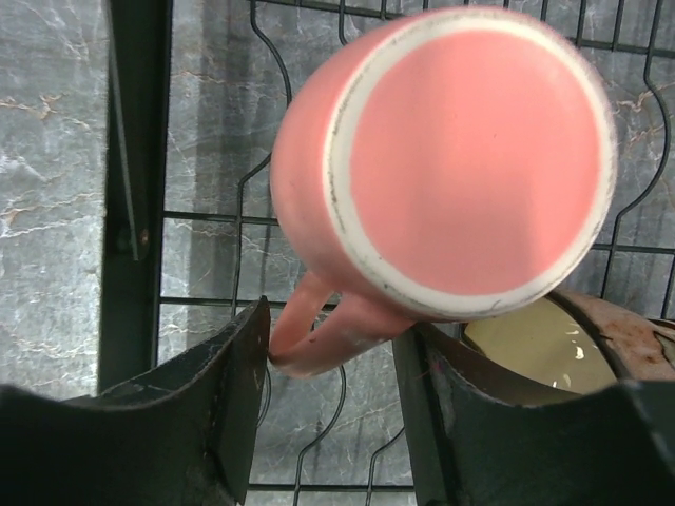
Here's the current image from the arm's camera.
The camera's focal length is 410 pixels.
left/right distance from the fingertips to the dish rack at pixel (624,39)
right by 0.148 meters
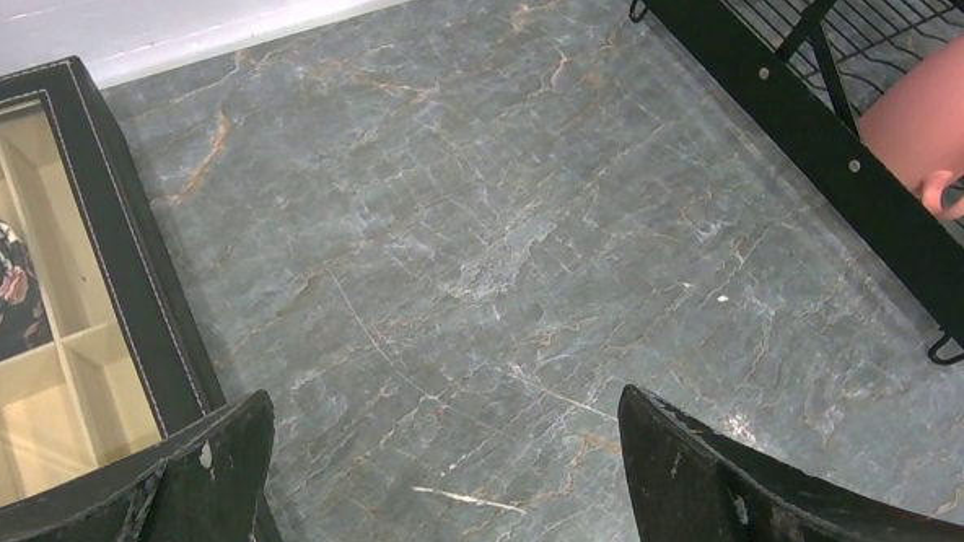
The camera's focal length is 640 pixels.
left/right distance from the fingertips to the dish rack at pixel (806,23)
right by 0.242 meters
